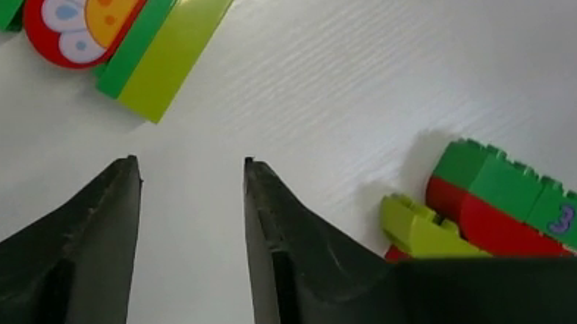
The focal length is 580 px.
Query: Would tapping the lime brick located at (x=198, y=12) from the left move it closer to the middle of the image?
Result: Yes
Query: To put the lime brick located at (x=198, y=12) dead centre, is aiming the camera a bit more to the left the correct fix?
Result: Yes
